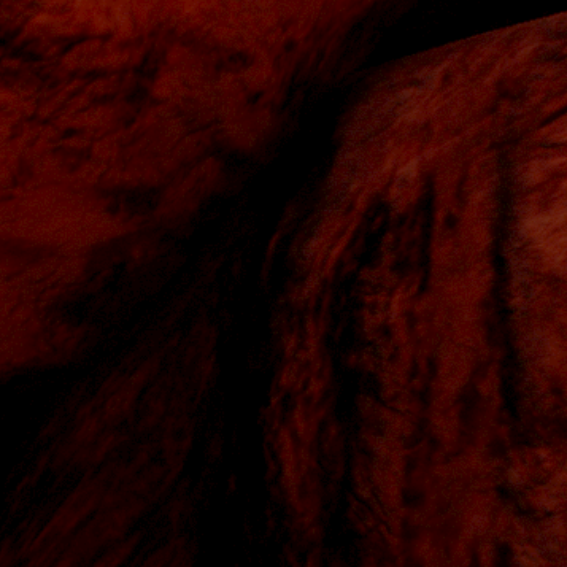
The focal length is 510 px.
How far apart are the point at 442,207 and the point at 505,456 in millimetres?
1033

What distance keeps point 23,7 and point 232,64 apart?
3.50 ft

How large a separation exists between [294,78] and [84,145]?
50.7 inches

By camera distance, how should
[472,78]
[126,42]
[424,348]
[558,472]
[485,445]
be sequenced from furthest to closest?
[472,78] → [126,42] → [424,348] → [485,445] → [558,472]

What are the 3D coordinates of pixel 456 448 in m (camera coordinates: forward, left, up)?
(1.56, -0.49, -0.48)

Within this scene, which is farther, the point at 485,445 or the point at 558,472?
the point at 485,445

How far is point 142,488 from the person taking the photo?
2364 millimetres

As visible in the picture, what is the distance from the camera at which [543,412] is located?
151 centimetres

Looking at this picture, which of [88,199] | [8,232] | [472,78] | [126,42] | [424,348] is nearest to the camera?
[424,348]

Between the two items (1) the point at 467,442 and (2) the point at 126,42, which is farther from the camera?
(2) the point at 126,42

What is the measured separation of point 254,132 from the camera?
9.86ft

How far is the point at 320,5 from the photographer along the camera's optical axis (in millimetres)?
2827

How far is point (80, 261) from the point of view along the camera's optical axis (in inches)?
103

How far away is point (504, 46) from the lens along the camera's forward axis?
2.95m

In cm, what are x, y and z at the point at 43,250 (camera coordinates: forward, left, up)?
(245, 124, 17)

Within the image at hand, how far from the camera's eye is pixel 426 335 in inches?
70.3

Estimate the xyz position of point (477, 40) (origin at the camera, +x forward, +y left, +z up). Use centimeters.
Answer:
(317, -106, 138)

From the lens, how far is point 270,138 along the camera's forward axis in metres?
3.12

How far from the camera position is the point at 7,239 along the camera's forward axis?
2.29 metres

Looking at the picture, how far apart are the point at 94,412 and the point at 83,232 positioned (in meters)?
1.01

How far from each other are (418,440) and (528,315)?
0.49 metres

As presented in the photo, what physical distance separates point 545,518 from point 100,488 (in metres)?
1.94

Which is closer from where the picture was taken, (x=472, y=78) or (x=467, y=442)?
(x=467, y=442)
